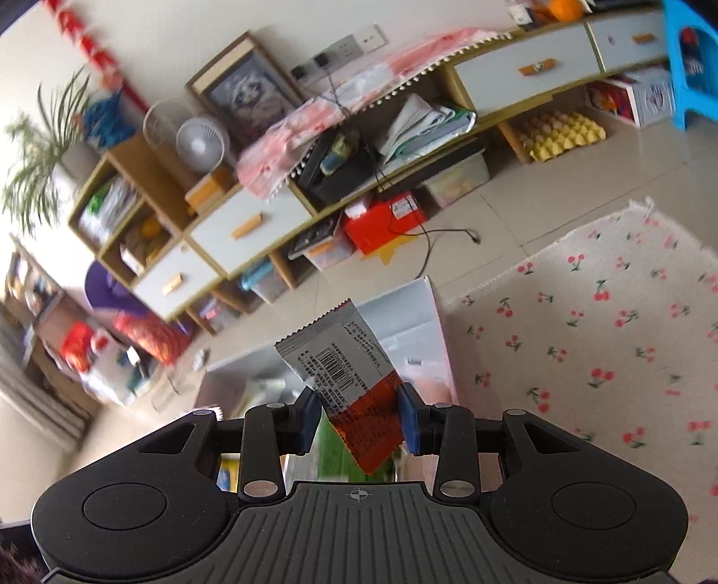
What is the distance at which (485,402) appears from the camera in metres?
0.198

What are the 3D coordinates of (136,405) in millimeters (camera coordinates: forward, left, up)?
(1429, 1181, -505)

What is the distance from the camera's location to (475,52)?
625mm

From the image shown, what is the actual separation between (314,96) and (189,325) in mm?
1014

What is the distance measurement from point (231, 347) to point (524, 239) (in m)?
1.013

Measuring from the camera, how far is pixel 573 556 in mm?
34

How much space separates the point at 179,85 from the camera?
844 mm

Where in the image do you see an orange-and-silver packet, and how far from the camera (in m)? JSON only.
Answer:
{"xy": [348, 378], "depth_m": 0.121}

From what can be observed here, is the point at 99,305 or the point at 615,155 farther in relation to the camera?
the point at 99,305

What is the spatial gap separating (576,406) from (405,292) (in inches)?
5.75

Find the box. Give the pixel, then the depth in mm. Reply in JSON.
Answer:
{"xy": [404, 315], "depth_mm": 264}

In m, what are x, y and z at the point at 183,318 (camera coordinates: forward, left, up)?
(1.274, 0.744, -0.037)

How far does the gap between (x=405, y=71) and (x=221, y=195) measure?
2.029 feet

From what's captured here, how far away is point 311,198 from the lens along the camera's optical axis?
0.920 metres

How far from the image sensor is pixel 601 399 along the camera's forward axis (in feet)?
0.500

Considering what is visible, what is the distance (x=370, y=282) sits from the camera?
934mm

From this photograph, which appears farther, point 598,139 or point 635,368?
point 598,139

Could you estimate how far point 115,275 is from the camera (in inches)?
40.26

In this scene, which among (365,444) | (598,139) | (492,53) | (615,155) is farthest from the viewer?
(598,139)

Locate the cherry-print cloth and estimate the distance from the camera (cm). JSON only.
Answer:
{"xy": [606, 337], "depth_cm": 17.2}
